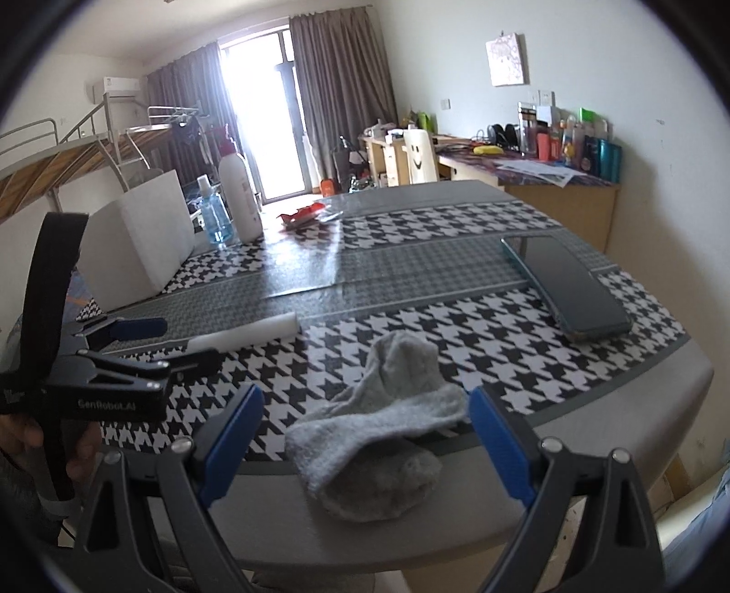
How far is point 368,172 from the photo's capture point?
2892 millimetres

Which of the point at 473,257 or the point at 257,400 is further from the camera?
the point at 473,257

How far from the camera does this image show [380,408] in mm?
145

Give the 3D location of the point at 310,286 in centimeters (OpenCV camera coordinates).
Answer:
(-5.6, -2.4, 27.7)

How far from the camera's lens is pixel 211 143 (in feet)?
8.910

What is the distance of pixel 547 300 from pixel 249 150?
4.089 metres

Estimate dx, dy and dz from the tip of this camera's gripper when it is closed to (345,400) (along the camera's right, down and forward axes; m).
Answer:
(-0.013, 0.016, 0.029)

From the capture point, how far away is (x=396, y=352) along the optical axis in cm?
16.5

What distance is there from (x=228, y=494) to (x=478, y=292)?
0.796 ft

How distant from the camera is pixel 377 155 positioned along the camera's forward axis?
236.8 cm

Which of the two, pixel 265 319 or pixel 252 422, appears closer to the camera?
pixel 252 422

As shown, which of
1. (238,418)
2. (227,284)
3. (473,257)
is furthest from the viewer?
(227,284)

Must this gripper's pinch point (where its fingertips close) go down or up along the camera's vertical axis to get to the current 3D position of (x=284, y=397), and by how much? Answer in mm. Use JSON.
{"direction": "down", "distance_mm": 21}

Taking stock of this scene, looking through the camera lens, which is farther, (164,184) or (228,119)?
(228,119)

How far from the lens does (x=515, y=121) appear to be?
1058 mm

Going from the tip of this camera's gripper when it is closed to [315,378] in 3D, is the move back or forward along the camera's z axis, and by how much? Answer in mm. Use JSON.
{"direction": "forward", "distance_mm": 55}

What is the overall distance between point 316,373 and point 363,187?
2.570m

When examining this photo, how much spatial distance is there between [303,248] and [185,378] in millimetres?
252

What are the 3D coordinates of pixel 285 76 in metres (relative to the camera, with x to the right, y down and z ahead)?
(-1.087, -3.159, 2.659)

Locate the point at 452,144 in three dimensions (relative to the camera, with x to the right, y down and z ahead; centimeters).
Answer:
(41.4, -79.7, 112.8)

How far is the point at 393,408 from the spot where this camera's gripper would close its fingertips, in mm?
20

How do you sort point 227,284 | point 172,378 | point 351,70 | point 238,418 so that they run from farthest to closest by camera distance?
point 351,70, point 227,284, point 172,378, point 238,418

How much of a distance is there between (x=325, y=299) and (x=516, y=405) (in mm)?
183

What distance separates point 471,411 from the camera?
0.342 ft

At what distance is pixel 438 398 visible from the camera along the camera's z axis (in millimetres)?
141

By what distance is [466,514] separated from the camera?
0.332 feet

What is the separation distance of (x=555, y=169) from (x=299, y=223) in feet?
2.681
